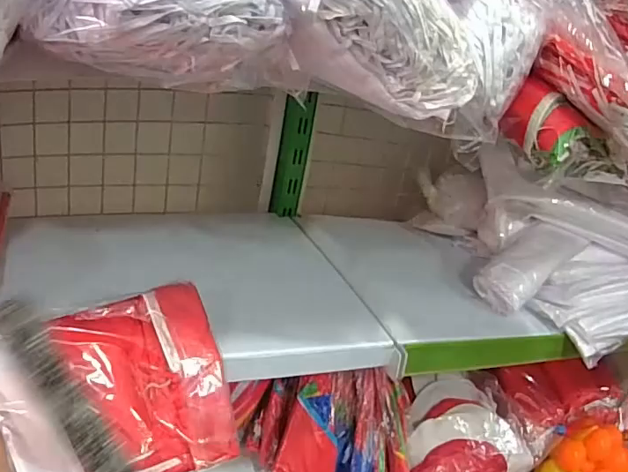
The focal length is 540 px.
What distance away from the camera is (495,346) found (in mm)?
734

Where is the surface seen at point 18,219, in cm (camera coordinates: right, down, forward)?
(-42.8, -3.4, 71.4)

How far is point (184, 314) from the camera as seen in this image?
0.512 meters

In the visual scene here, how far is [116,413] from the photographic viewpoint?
1.463 feet

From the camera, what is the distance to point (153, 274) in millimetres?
621

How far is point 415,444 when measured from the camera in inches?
33.42

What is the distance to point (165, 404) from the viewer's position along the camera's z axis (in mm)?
471

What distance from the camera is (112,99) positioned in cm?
71.5

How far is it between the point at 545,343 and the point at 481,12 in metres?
0.585

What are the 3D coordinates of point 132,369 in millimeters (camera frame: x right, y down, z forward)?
(-166, 123, 469)

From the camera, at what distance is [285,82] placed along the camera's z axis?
0.342 m

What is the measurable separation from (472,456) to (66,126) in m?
0.814

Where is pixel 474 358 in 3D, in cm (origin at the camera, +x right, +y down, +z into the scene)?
(22.7, 15.3, 71.2)

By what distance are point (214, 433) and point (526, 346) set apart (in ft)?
1.680

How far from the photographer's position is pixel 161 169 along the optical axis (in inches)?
31.30
